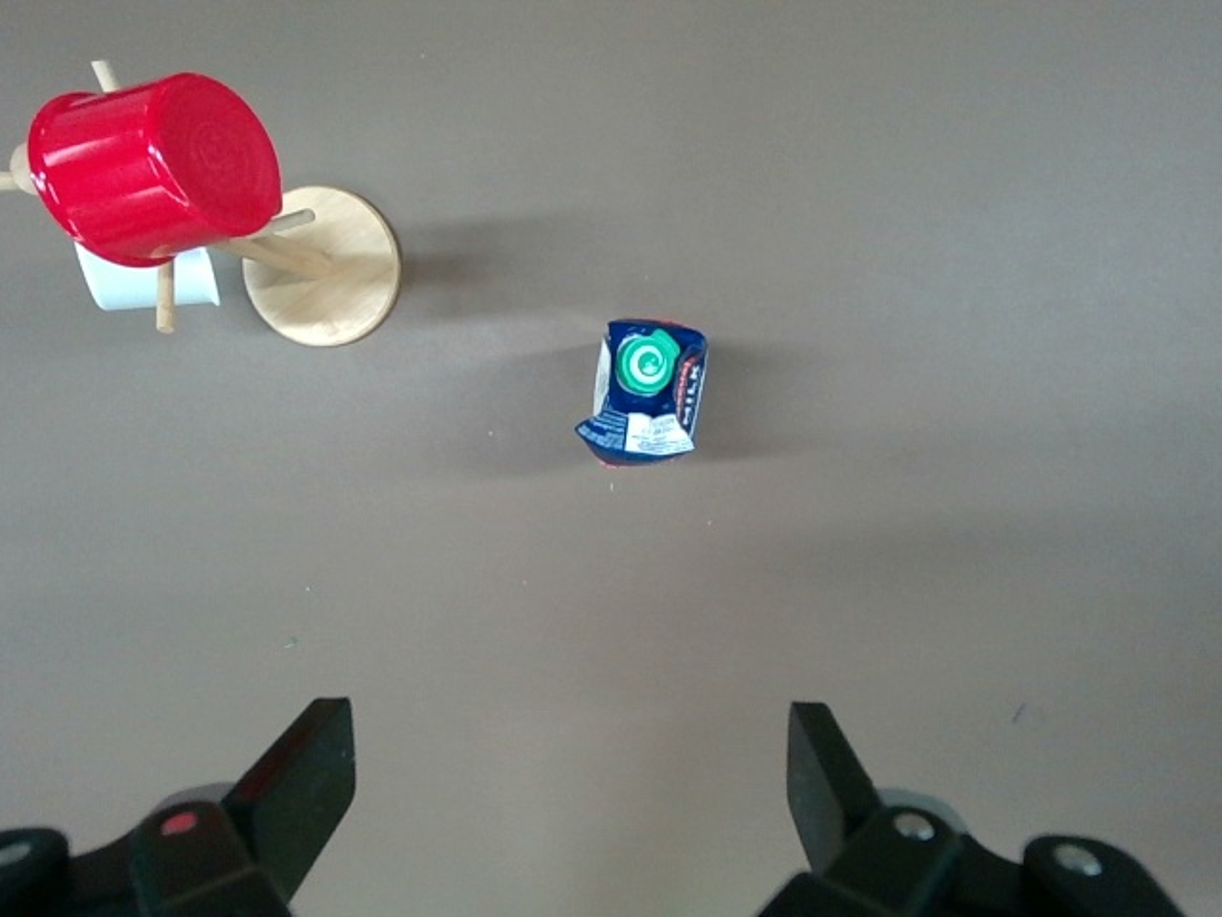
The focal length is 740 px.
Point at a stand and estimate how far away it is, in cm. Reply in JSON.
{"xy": [338, 270], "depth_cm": 58.6}
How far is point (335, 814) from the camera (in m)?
0.141
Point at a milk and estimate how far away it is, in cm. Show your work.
Pixel: (648, 392)
Opposite edges: (630, 464), (654, 321)
Span in pixels = sqrt((654 - 630)^2 + (464 - 321)^2) = 145 px
Real span: about 8.0 cm
Distance from the camera = focal length * real span / span in pixels = 740 * 8.0 / 145 = 40.8 cm
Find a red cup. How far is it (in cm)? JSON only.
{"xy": [153, 163], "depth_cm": 28.5}
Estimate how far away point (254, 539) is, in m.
0.625
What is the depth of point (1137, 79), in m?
0.559
